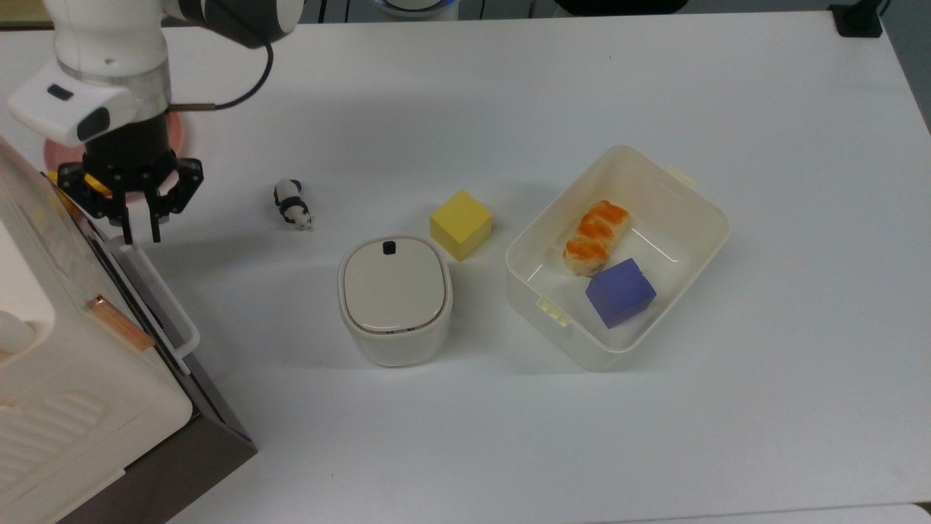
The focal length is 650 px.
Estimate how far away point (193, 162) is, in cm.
67.9
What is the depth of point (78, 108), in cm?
52.4
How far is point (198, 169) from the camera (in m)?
0.676
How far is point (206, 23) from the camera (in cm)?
57.6
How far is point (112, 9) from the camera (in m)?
0.493
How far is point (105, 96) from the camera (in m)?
0.532
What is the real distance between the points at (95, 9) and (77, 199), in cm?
22.7
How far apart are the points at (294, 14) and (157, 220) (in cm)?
27.8
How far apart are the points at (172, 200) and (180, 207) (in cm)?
1.2
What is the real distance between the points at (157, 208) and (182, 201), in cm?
2.6
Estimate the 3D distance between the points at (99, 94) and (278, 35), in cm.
15.7
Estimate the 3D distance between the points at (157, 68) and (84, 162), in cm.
14.1
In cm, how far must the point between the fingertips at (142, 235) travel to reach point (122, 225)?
3.4
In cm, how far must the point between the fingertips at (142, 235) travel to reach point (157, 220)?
3.8
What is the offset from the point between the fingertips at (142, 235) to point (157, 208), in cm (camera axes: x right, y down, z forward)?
3.3, -2.7, -3.6
